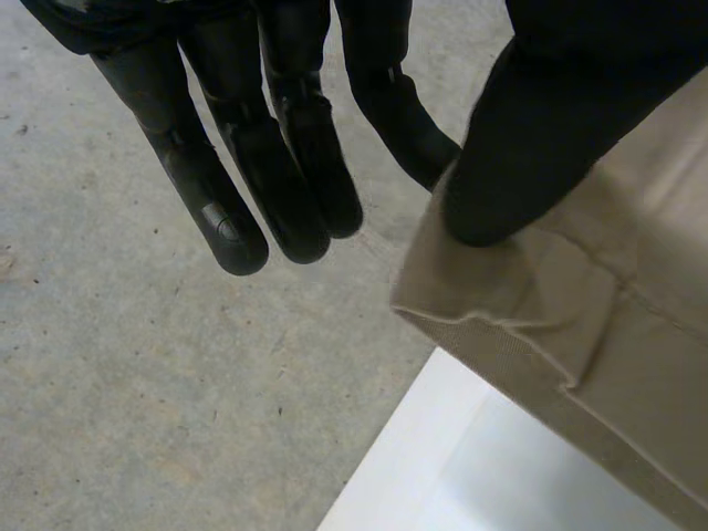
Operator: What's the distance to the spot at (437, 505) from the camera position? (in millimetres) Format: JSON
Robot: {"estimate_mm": 274}
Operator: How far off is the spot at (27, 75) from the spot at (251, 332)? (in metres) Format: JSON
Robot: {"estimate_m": 0.361}
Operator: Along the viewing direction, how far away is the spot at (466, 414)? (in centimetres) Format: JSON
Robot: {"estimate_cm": 31.7}
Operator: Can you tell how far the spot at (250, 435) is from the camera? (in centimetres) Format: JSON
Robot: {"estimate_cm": 44.2}
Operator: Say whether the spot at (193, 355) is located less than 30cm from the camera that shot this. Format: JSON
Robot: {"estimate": false}
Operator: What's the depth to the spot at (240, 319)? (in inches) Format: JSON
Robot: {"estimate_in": 18.0}
